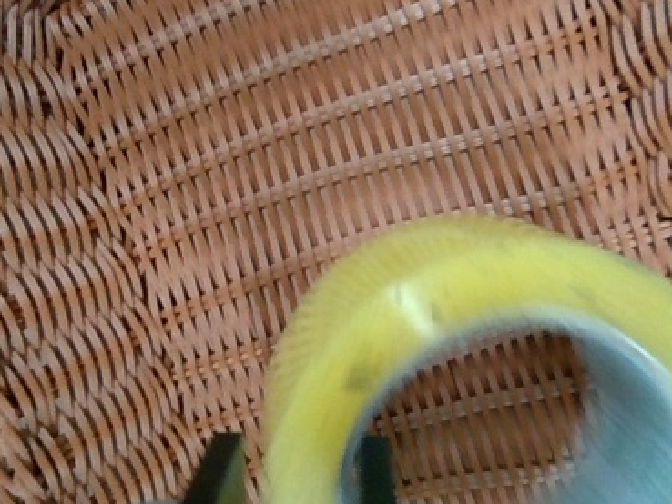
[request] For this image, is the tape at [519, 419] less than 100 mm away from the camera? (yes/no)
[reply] No.
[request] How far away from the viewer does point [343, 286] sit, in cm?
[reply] About 16.5 cm from the camera.
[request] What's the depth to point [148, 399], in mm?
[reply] Estimated at 239 mm.
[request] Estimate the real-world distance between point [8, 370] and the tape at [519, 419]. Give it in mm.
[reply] About 159 mm apart.
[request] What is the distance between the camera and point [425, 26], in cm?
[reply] It's about 22.5 cm away.
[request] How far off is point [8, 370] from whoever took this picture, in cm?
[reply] Maybe 20.1 cm.
